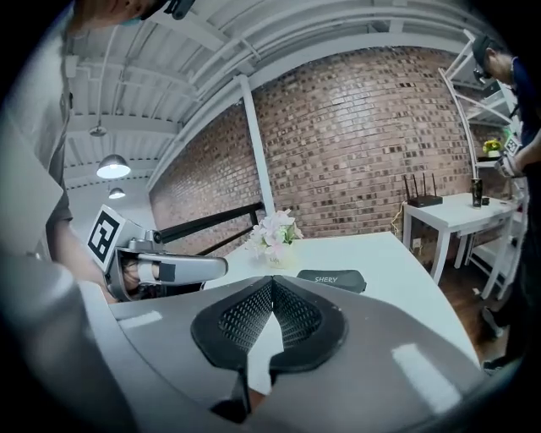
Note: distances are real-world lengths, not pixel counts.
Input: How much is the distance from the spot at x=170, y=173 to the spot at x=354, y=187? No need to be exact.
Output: 374 cm.
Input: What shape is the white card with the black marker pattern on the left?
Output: Square
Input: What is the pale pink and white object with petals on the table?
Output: It is a bunch of flowers.
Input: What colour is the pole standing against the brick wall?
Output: White
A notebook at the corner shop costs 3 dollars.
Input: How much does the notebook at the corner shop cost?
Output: The notebook costs 3 dollars.
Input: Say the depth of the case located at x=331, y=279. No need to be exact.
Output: 24 cm.
